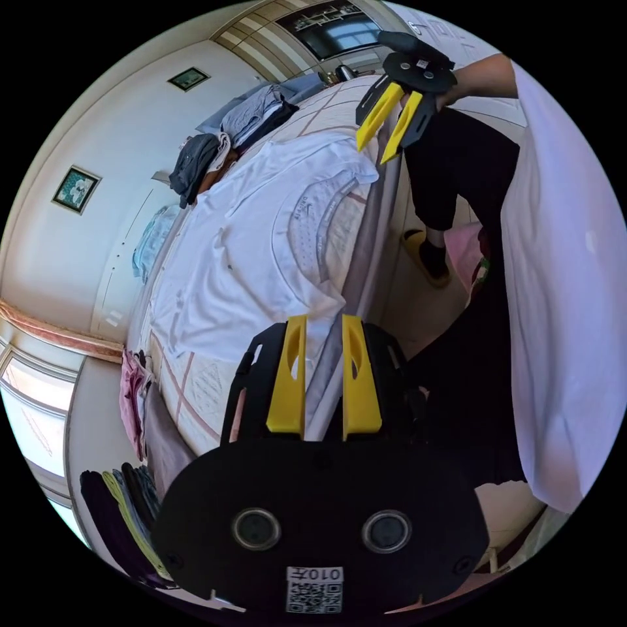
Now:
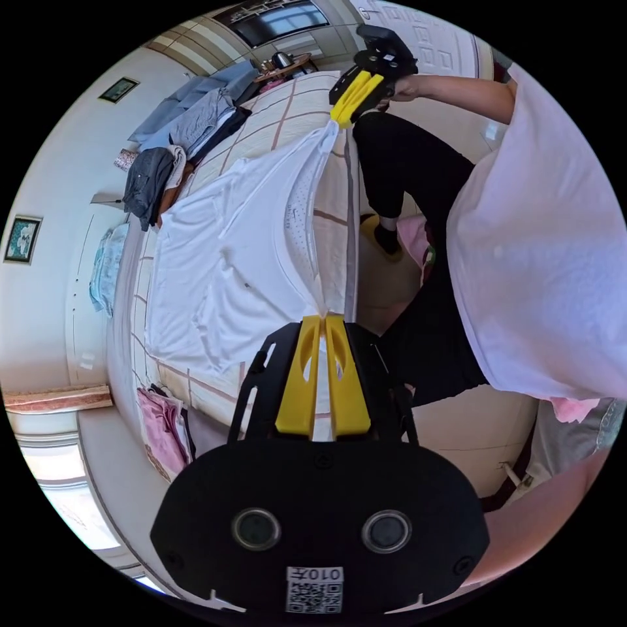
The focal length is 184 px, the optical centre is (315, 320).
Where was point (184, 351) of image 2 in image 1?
[165, 325]
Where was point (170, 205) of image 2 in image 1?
[208, 187]
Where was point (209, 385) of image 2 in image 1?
[170, 366]
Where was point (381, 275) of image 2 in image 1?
[420, 302]
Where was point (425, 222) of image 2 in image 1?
[479, 230]
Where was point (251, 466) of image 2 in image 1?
on the gripper
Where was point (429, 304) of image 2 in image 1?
[472, 335]
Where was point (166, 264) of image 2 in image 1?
[186, 240]
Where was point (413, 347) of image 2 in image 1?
[430, 403]
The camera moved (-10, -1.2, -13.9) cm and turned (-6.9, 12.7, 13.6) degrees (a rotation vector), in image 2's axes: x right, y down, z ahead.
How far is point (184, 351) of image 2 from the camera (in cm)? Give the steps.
In image 1: (165, 325)
Lens distortion: too large to triangulate
Depth by eye ≈ 46.1 cm
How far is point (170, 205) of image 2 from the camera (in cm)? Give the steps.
In image 1: (208, 187)
Lens distortion: too large to triangulate
Depth by eye ≈ 56.0 cm
